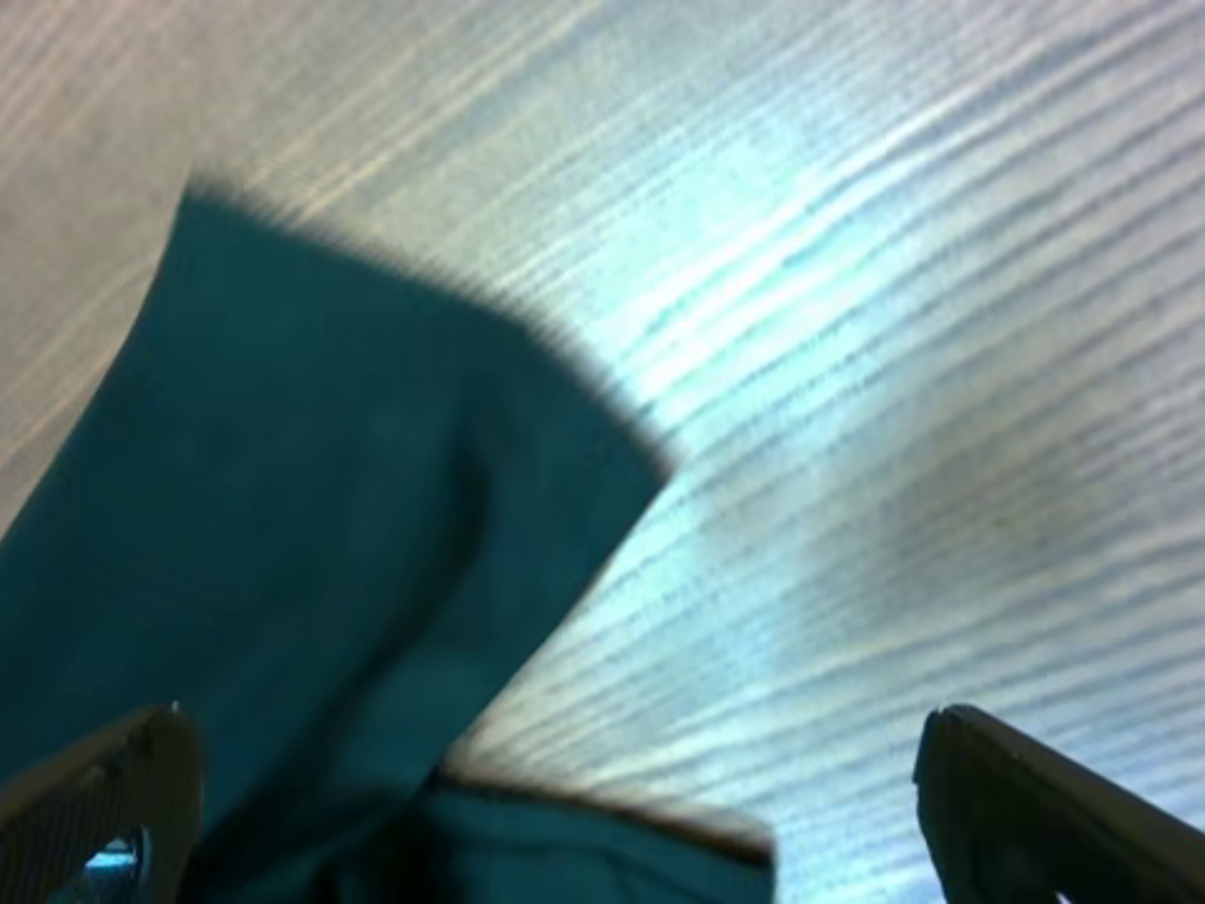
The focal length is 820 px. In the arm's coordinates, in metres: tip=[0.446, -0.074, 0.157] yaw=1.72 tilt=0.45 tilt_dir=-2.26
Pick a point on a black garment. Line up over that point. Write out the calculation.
Black garment: pixel (340, 500)
Going straight down, the gripper lands at: (726, 514)
Error right in the image ≈ -0.138 m
Error up in the image ≈ -0.004 m
Image right, in the arm's axes = (cos(yaw), sin(yaw)) = (cos(1.72), sin(1.72)) = (-0.149, 0.989)
Image up, in the arm's axes = (-sin(yaw), cos(yaw)) = (-0.989, -0.149)
Move = error right * image right + error up * image up = -0.138 * (-0.149, 0.989) + (-0.004) * (-0.989, -0.149) = (0.025, -0.136) m
Goal = tip + move = (0.446, -0.074) + (0.025, -0.136) = (0.471, -0.210) m
Length of the move = sqrt(0.025^2 + (-0.136)^2) = 0.138 m
Lined up already (within 0.02 m)? 0.138 >= 0.02, so no
